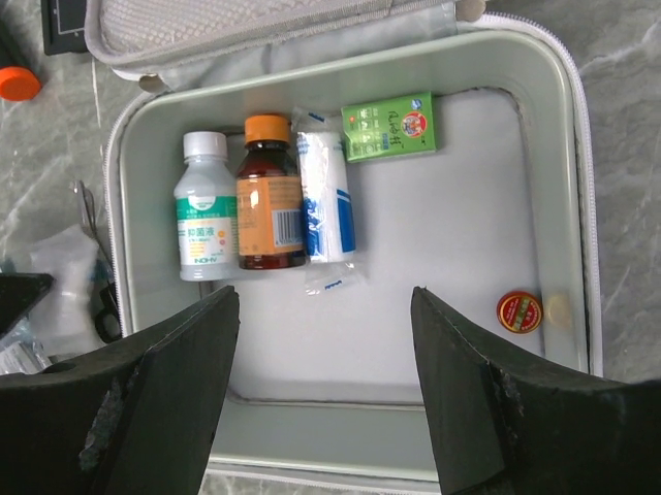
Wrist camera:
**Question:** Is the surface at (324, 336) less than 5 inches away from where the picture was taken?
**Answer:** nope

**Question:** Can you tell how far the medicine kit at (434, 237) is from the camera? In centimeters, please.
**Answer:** approximately 26.5 centimeters

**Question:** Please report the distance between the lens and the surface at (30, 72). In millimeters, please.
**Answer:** approximately 348 millimeters

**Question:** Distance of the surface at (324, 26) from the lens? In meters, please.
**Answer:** approximately 0.191 meters

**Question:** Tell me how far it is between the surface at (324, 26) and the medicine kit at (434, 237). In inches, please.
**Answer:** approximately 5.6 inches

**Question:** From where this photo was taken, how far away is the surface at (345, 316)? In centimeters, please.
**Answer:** approximately 28.5 centimeters

